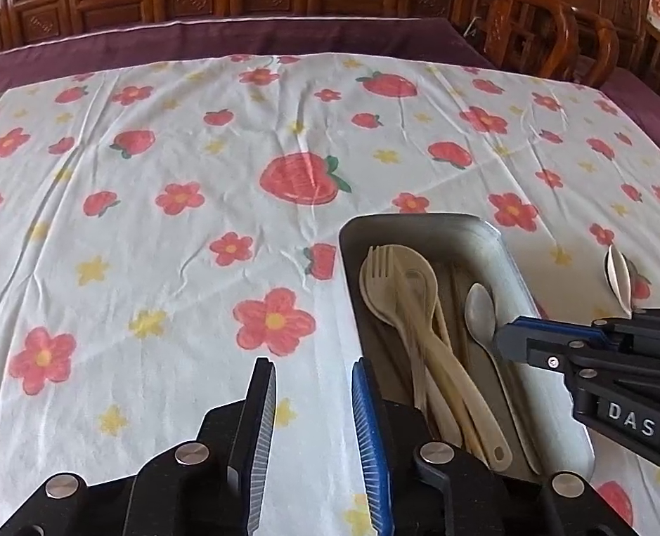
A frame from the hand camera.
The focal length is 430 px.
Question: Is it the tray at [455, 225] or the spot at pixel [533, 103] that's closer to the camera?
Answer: The tray at [455, 225].

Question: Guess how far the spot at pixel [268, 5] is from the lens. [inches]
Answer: Approximately 41.2 inches.

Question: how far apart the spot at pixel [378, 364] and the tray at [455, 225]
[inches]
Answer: Approximately 4.6 inches.

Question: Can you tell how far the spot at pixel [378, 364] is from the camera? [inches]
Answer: Approximately 10.9 inches.

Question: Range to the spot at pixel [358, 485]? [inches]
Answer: Approximately 8.9 inches.

